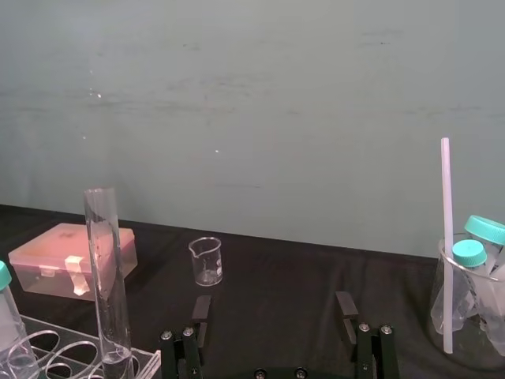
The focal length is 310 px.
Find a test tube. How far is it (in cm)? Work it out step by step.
Location: (100, 211)
Opposite edges: (95, 285), (123, 282)
Size in the image = √((123 - 95)² + (285 - 282)²) = 28 px
Real size ≈ 1.6 cm
Distance from the camera = focal length · real size / size in the image = 310 · 1.6 / 28 = 17.7 cm
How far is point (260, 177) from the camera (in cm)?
75.9
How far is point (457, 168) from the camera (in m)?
0.623
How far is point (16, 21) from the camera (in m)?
0.790
